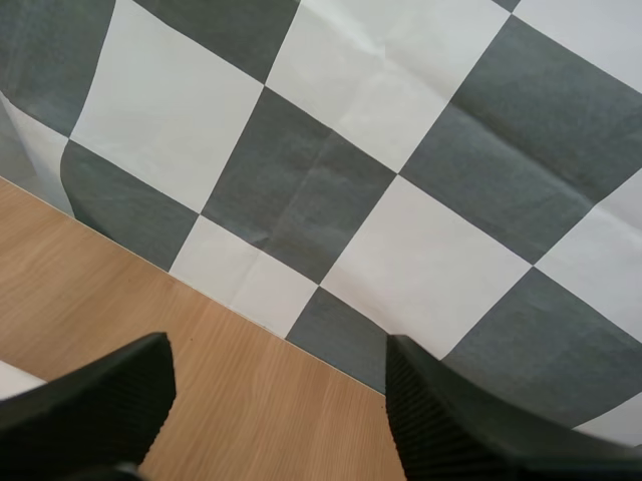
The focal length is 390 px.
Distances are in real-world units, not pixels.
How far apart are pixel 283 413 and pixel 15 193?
1.209ft

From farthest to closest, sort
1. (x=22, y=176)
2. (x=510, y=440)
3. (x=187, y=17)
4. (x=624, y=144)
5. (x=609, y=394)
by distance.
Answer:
(x=22, y=176) → (x=609, y=394) → (x=187, y=17) → (x=624, y=144) → (x=510, y=440)

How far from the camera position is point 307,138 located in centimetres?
38.0

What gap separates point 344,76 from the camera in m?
0.348

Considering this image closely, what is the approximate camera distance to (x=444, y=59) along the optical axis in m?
0.321

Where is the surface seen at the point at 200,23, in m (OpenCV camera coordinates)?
(-0.111, -0.200, 0.348)

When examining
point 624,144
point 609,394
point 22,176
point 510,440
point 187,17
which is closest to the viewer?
point 510,440

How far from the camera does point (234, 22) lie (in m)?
0.343

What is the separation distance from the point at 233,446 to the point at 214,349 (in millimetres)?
98

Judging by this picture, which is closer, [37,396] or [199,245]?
[37,396]

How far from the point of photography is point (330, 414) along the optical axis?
0.418 meters

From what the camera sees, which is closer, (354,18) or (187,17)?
(354,18)

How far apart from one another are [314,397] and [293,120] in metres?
0.292

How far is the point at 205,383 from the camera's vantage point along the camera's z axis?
373mm

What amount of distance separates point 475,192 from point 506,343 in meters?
0.161

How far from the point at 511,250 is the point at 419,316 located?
11.4 cm

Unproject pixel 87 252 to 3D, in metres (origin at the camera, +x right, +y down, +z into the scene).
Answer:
(-0.250, 0.008, 0.409)

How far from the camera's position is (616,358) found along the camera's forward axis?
36.7 centimetres

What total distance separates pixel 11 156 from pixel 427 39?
454 mm

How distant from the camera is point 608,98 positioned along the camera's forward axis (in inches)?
11.65

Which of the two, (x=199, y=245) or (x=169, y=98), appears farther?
(x=199, y=245)

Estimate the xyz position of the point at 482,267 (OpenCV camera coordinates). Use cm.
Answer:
(15.4, 2.2, 37.7)

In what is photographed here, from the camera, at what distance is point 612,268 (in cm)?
34.3
